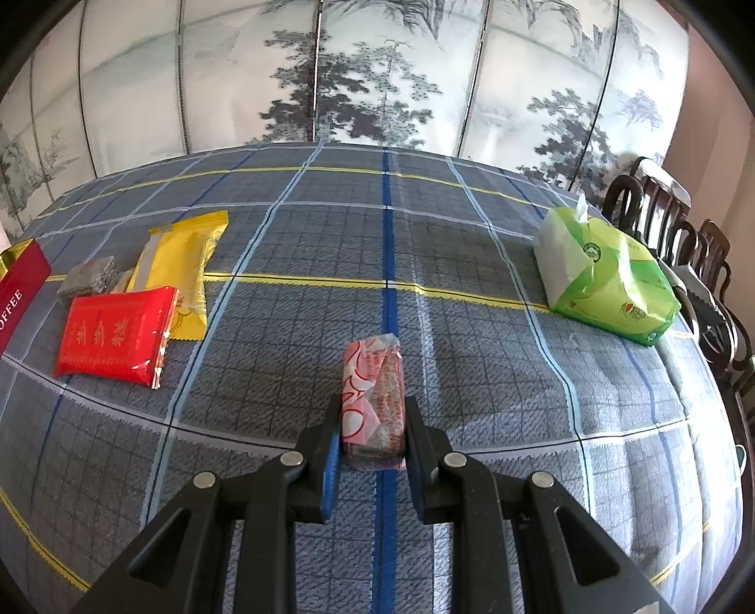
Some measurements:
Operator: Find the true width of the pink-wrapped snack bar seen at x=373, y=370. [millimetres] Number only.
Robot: 22
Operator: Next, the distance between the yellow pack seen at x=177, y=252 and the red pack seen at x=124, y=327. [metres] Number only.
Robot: 0.063
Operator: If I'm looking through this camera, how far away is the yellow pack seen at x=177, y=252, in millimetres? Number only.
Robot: 158
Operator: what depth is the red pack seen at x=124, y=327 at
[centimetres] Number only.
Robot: 12.1
